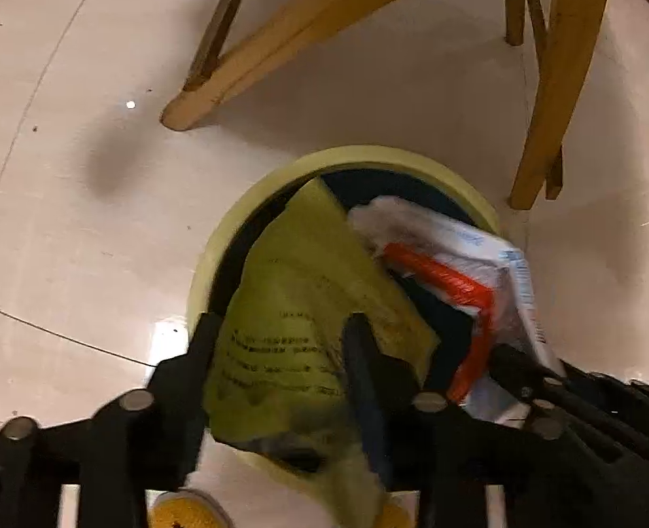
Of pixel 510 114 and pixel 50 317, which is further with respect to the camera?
pixel 510 114

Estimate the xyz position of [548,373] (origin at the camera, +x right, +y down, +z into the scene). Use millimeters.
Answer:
(87, 44, 135)

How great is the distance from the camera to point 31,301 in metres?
0.411

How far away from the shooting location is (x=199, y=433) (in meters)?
0.078

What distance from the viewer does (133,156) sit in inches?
17.84

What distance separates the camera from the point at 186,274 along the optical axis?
17.83 inches

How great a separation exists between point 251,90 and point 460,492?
1.707 ft

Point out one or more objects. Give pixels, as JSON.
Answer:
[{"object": "round yellow-rimmed trash bin", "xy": [237, 211]}, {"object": "yellow-green wrapper", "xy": [302, 306]}]

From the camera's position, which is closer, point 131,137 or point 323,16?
point 323,16

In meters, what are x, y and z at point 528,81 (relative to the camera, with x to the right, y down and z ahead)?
(0.367, -0.304, 0.590)

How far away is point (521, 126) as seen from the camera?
572 millimetres

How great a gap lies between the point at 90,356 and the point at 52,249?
142 millimetres

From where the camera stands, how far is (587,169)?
596mm

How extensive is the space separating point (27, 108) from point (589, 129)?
0.944 metres

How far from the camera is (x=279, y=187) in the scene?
0.215m

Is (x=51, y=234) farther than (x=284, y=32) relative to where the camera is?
Yes

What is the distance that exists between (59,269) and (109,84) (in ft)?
0.854

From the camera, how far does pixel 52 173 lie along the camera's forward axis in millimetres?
429
